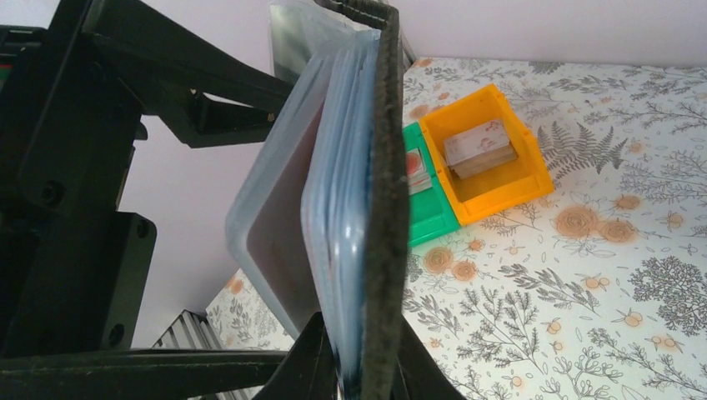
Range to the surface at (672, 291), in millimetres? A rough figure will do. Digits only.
337

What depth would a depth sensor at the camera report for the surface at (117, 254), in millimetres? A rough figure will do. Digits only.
131

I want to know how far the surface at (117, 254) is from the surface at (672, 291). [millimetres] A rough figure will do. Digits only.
446

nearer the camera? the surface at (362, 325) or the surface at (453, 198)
surface at (362, 325)

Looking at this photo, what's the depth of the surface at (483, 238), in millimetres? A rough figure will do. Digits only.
470

